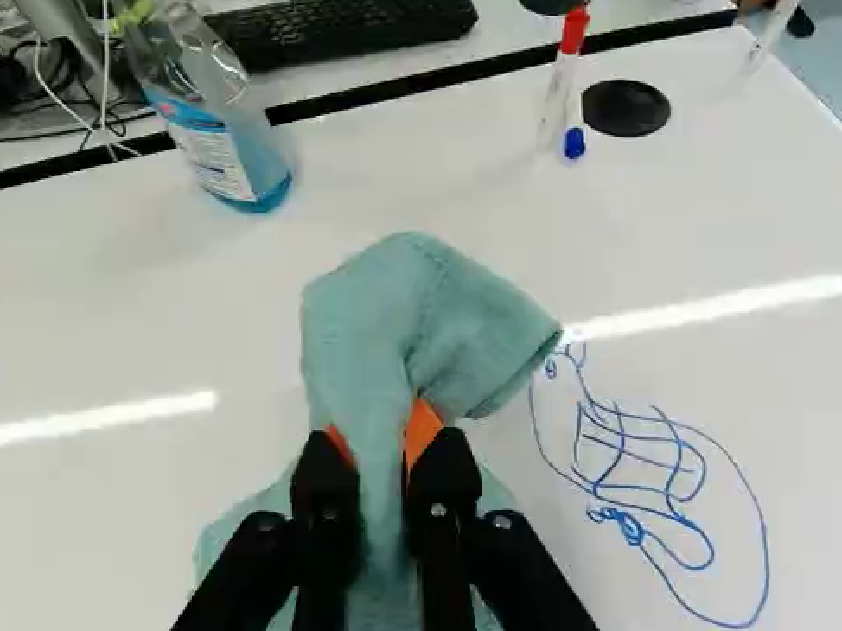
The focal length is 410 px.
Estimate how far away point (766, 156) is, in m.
0.378
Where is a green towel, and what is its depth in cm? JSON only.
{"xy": [408, 322], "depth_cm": 14.8}
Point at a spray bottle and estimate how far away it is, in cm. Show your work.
Location: (213, 106)
Edge pixels: (141, 86), (220, 39)
Size in the image = sqrt((220 - 141)^2 + (86 - 39)^2) = 92 px
True size ≈ 7.3 cm
Depth = focal length * true size / size in the image = 410 * 7.3 / 92 = 32.5 cm
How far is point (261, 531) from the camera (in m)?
0.121
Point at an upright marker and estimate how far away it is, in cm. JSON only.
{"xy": [564, 80], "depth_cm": 35.3}
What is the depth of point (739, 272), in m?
0.332
